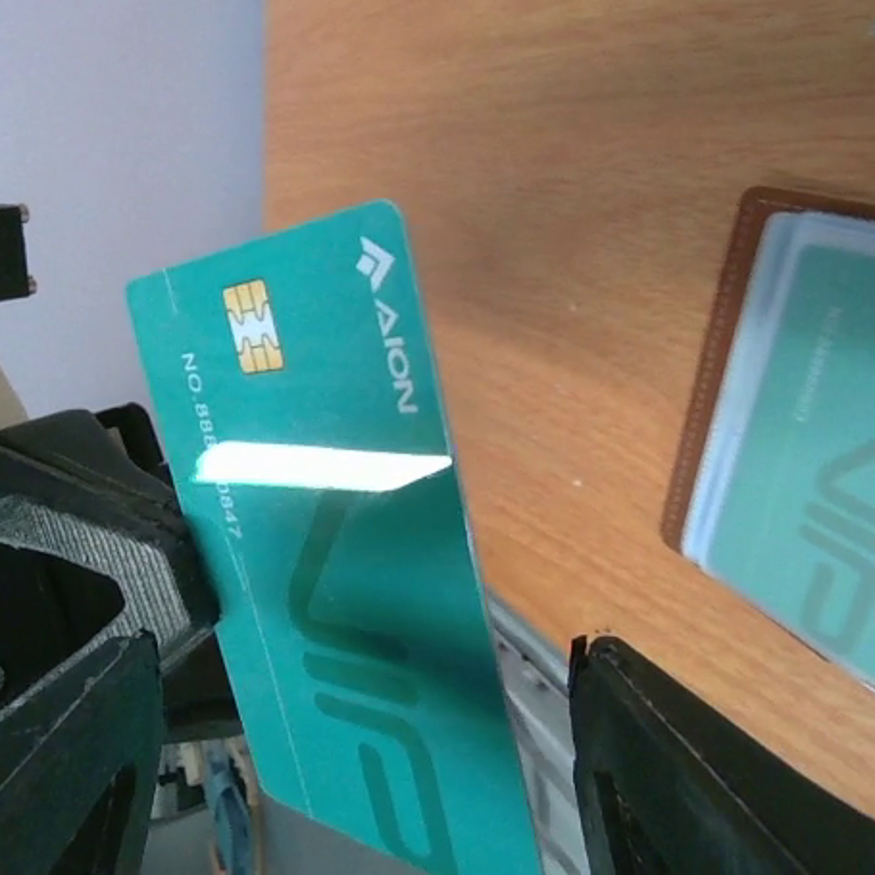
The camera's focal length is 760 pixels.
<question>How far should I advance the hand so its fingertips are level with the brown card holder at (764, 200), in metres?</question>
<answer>Close to 0.121 m.</answer>
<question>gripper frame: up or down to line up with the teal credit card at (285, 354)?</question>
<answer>Move up.</answer>
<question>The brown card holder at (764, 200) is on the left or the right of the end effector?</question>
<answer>The answer is right.</answer>
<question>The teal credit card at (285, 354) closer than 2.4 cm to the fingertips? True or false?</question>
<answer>false</answer>
